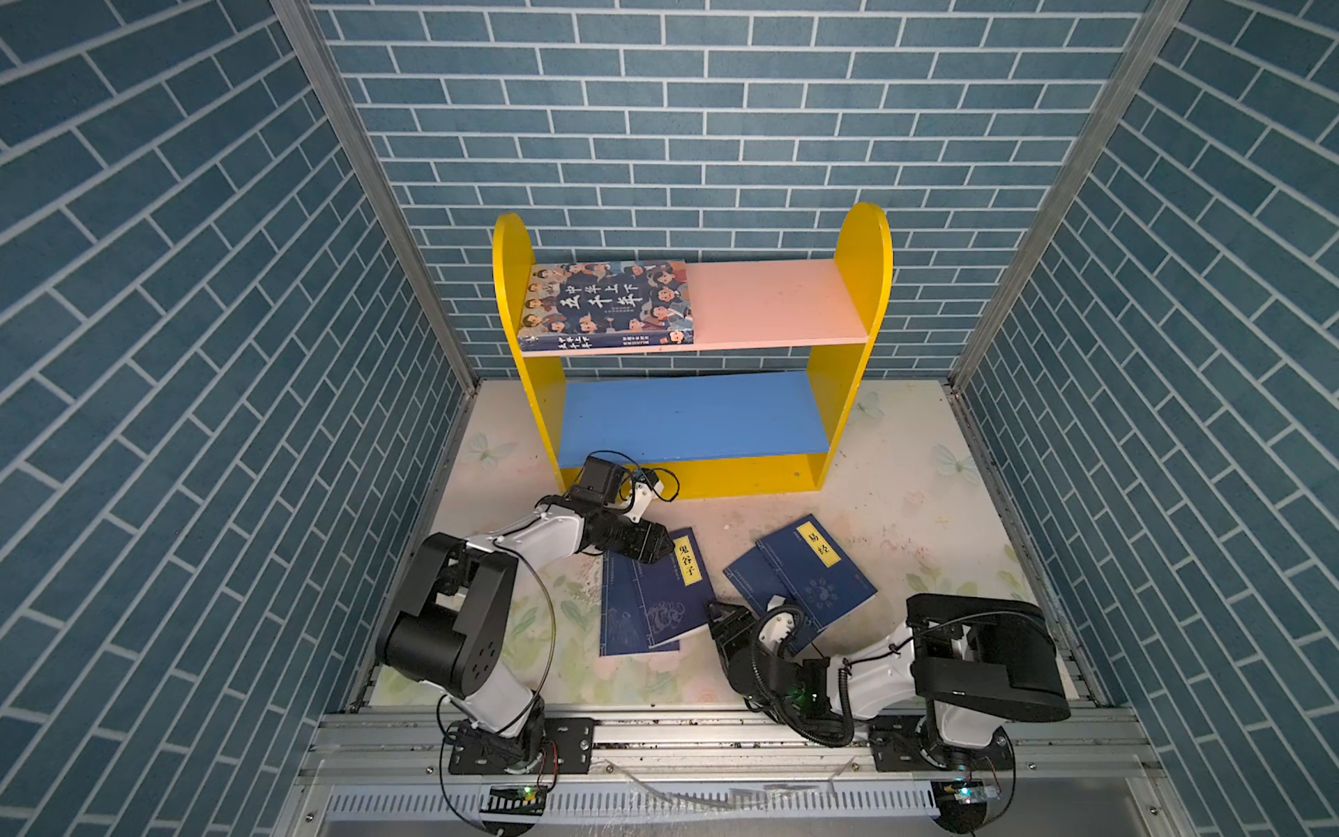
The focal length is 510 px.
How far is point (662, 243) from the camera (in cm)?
101.2
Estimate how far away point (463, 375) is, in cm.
124.9
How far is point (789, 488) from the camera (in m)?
1.055
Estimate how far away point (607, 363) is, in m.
1.262
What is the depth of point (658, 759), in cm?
74.2
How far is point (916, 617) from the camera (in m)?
0.513
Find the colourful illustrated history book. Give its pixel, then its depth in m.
(602, 303), 0.736 m
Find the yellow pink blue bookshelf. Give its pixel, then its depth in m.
(753, 404), 1.028 m
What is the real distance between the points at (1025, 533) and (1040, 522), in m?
0.054
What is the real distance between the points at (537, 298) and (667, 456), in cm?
35.1
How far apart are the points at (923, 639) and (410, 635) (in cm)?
48.3
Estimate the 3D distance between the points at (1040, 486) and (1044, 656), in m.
0.648
